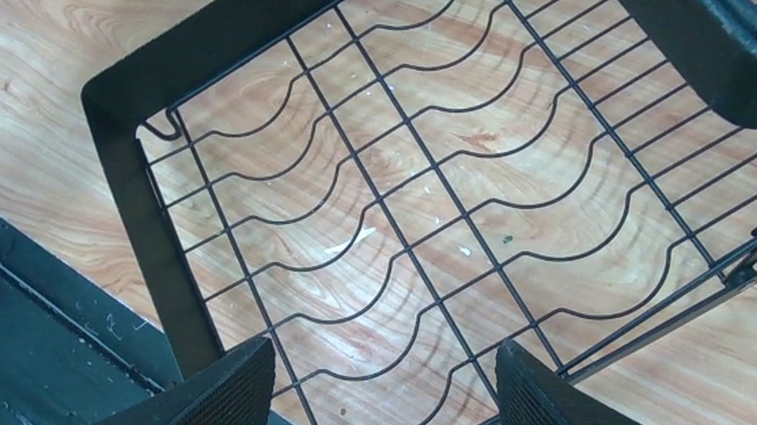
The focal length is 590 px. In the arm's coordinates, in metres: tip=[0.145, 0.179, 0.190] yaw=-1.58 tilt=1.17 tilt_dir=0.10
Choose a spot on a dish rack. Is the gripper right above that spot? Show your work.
Dish rack: pixel (430, 175)
Spot straight below the gripper: (479, 404)
Gap right in the image ≈ -0.023 m
Gap up in the image ≈ 0.134 m
Image right, in the arm's axes = (cos(yaw), sin(yaw)) = (cos(-1.58), sin(-1.58)) = (-0.009, -1.000)
Image up, in the arm's axes = (-sin(yaw), cos(yaw)) = (1.000, -0.009)
Move = gap right × image right + gap up × image up = -0.023 × (-0.009, -1.000) + 0.134 × (1.000, -0.009) = (0.134, 0.022) m
Target = tip + move = (0.145, 0.179) + (0.134, 0.022) = (0.279, 0.201) m
Distance to move = √(0.134² + 0.022²) = 0.136 m
Lined up (within 0.02 m)? 0.136 ≥ 0.02, so no
